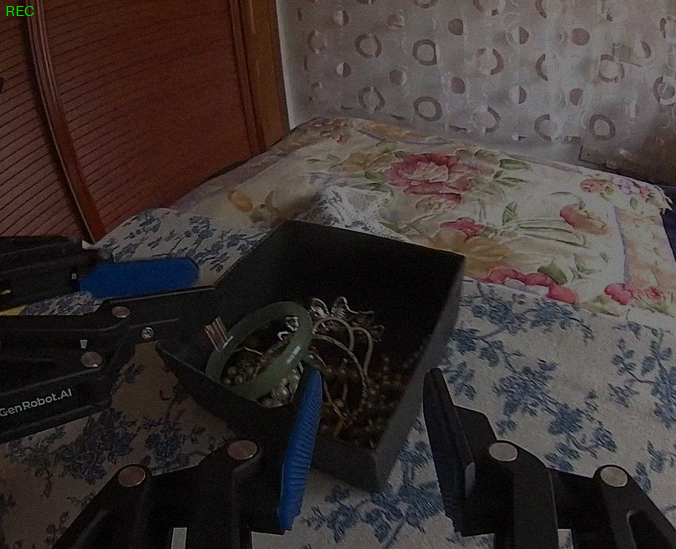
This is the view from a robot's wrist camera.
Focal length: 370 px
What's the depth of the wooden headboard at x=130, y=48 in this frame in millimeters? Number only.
759
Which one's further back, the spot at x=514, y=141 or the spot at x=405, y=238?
spot at x=514, y=141
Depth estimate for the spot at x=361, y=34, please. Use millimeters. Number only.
1755
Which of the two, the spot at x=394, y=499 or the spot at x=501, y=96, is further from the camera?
spot at x=501, y=96
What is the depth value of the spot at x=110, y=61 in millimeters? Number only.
723
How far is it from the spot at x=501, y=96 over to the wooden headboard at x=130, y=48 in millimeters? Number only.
1666
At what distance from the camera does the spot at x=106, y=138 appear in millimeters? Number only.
798
